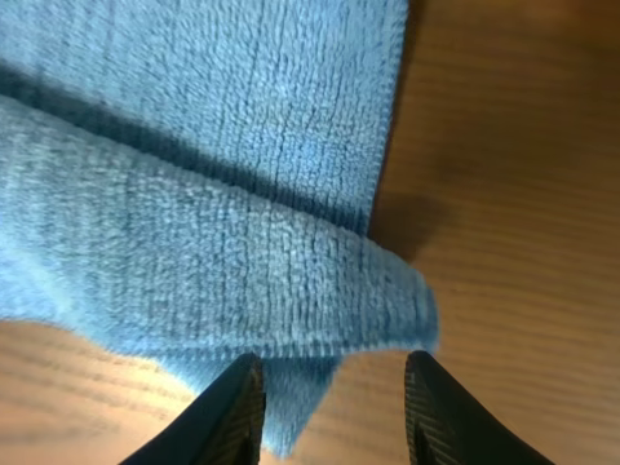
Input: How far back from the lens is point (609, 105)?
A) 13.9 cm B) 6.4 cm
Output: A)
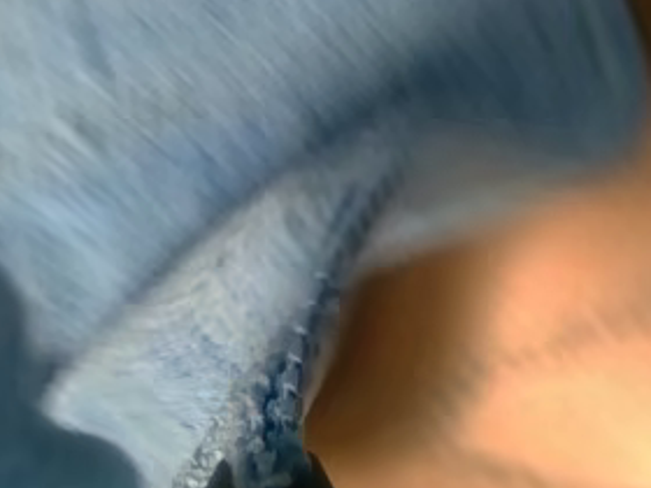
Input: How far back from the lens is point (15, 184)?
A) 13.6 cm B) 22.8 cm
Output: B)
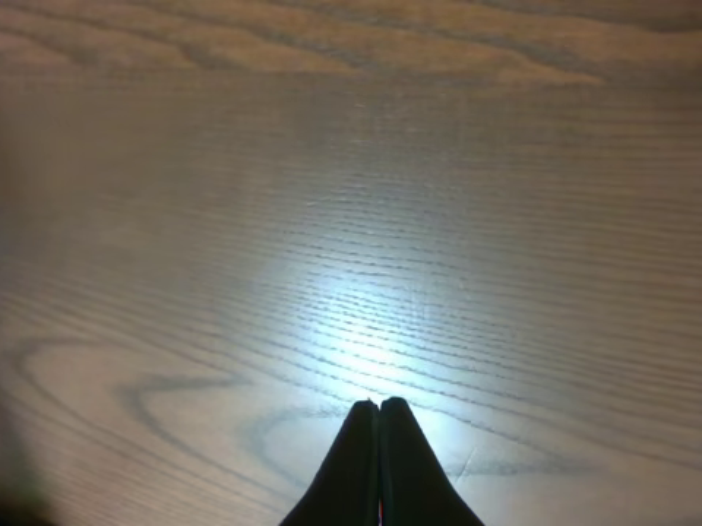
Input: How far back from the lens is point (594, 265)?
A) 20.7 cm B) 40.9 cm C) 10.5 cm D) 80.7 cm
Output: A)
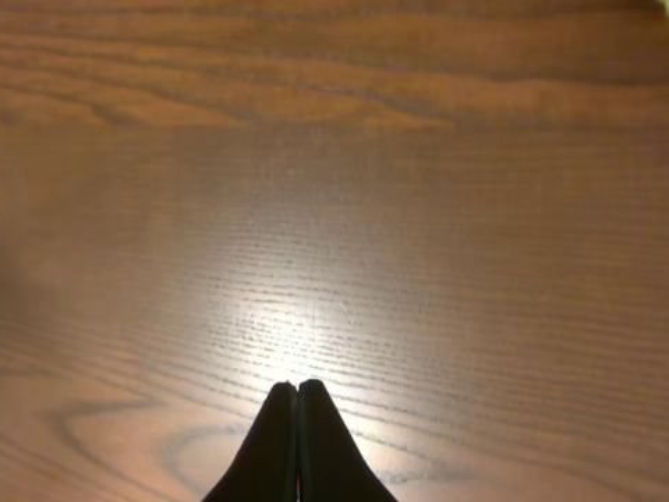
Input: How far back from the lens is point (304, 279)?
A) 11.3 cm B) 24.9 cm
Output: B)
